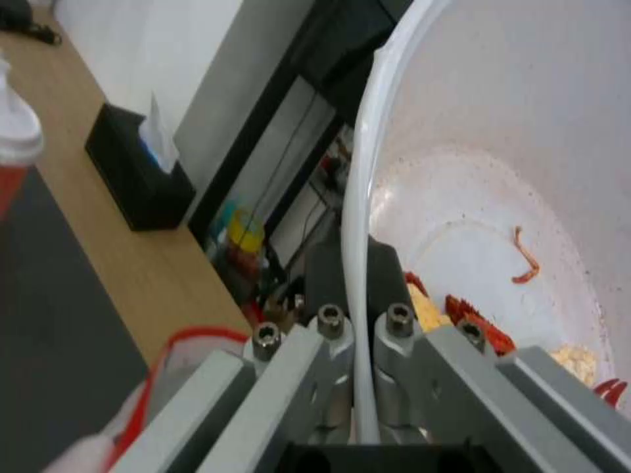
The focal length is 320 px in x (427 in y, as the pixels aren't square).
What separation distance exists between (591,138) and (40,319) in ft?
1.928

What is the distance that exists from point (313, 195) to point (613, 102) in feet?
4.911

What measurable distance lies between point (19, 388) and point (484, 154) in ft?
1.675

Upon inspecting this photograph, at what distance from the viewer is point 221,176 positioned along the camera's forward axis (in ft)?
3.014

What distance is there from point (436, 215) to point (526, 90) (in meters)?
0.071

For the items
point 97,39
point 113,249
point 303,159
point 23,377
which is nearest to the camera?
point 23,377

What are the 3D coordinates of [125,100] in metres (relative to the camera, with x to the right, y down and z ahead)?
(-0.494, -0.260, 0.824)

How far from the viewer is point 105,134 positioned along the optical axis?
0.631m

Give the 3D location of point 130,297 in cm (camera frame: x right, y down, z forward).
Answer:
(-31.3, 8.0, 53.6)

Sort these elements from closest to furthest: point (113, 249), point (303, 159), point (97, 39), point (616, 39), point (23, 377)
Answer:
point (616, 39) → point (23, 377) → point (113, 249) → point (97, 39) → point (303, 159)

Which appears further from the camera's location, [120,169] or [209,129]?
[209,129]

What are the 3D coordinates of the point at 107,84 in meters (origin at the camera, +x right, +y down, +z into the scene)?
(-0.554, -0.299, 0.845)

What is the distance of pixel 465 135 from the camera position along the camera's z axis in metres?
0.190

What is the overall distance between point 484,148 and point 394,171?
6.1cm

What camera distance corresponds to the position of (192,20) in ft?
2.402

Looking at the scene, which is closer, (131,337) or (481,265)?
(481,265)

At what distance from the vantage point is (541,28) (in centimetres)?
16.0

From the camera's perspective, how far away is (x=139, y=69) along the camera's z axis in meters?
0.801

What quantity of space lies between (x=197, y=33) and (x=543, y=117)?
73.9cm

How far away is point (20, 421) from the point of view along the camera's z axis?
0.354 m

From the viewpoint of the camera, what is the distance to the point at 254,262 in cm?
105.7

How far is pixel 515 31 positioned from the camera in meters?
0.159

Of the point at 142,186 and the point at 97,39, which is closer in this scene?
the point at 142,186
